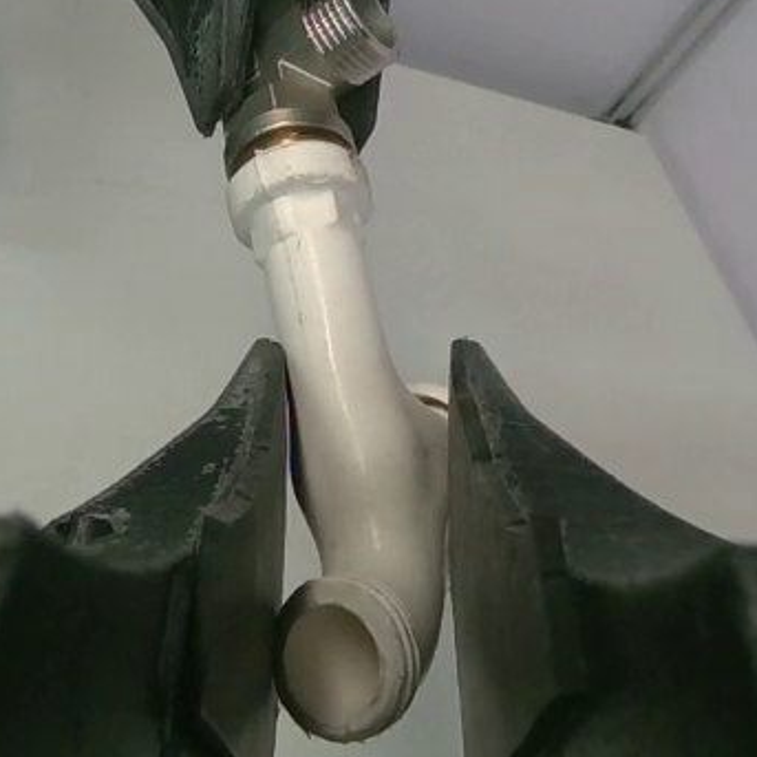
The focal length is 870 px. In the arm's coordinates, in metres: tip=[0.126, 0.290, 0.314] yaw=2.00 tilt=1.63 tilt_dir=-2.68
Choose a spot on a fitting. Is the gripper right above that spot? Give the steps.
Fitting: pixel (312, 65)
Going straight down, the gripper lands at: (373, 359)
Gap right in the image ≈ -0.021 m
Gap up in the image ≈ 0.052 m
Image right, in the arm's axes = (cos(yaw), sin(yaw)) = (cos(2.00), sin(2.00)) = (-0.416, 0.909)
Image up, in the arm's axes = (-sin(yaw), cos(yaw)) = (-0.909, -0.416)
Move = gap right × image right + gap up × image up = -0.021 × (-0.416, 0.909) + 0.052 × (-0.909, -0.416) = (-0.039, -0.041) m
Target = tip + move = (0.126, 0.290) + (-0.039, -0.041) = (0.087, 0.249) m
Length of the move = √((-0.039)² + (-0.041)²) = 0.057 m
Lined up (within 0.02 m)? 0.057 ≥ 0.02, so no
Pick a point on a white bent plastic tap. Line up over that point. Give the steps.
White bent plastic tap: pixel (354, 442)
Going straight down, the gripper lands at: (373, 359)
Gap right in the image ≈ -0.005 m
Gap up in the image ≈ -0.021 m
Image right, in the arm's axes = (cos(yaw), sin(yaw)) = (cos(2.00), sin(2.00)) = (-0.416, 0.909)
Image up, in the arm's axes = (-sin(yaw), cos(yaw)) = (-0.909, -0.416)
Move = gap right × image right + gap up × image up = -0.005 × (-0.416, 0.909) + (-0.021) × (-0.909, -0.416) = (0.021, 0.004) m
Target = tip + move = (0.126, 0.290) + (0.021, 0.004) = (0.147, 0.294) m
Length of the move = √(0.021² + 0.004²) = 0.021 m
Lined up before moving (within 0.02 m)? 0.021 ≥ 0.02, so no
